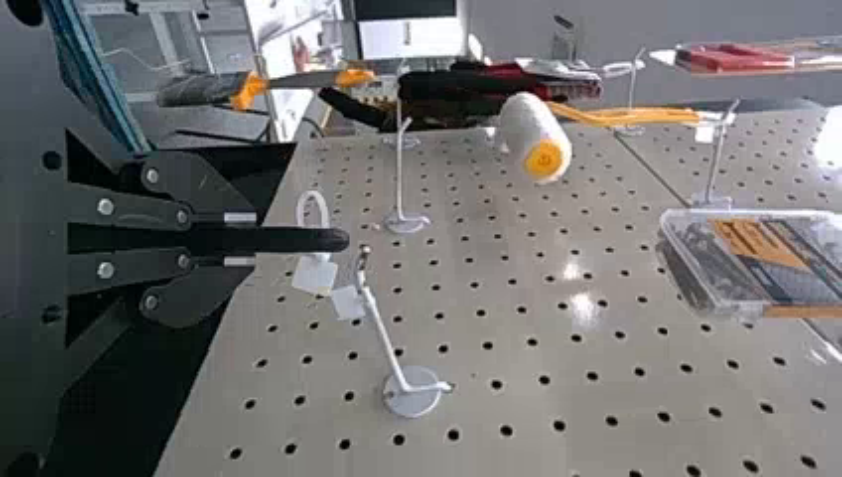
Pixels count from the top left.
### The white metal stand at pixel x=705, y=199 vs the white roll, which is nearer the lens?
The nearer one is the white roll.

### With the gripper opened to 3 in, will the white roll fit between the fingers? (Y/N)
Y

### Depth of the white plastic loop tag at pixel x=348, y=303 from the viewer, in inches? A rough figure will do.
I'd say 9 in.

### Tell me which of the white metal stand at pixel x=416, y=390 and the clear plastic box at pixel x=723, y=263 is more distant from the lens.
I'd go with the white metal stand.

